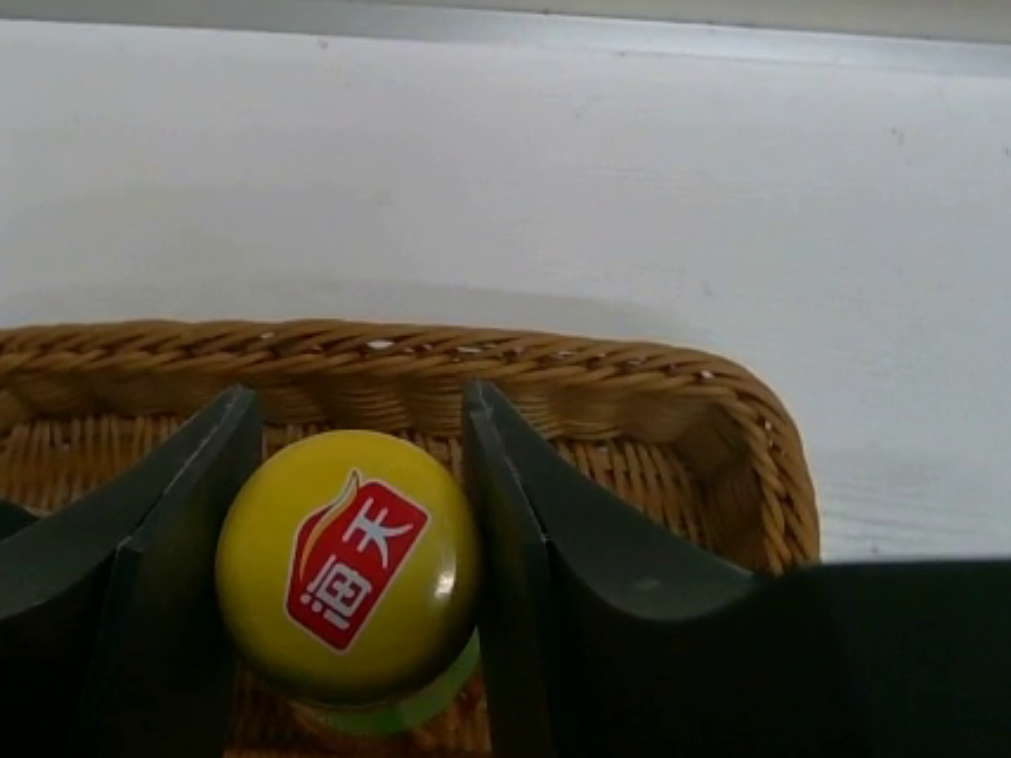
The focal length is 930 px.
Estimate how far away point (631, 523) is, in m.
0.088
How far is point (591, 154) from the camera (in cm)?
39.3
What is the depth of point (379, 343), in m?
0.303
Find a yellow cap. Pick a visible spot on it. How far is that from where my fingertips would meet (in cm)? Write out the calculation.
Where the fingertips would meet: at (360, 407), depth ≈ 14.9 cm
Yellow cap: at (348, 567), depth ≈ 11.0 cm
Ahead = object depth - fingertip depth = 11.0 - 14.9 = -3.9 cm
Right of the fingertips ≈ 0.0 cm
Down from the fingertips ≈ 1.4 cm
Straight-line distance = √(ahead² + right² + down²) = √((-3.9)² + 0.0² + 1.4²) = 4.1 cm
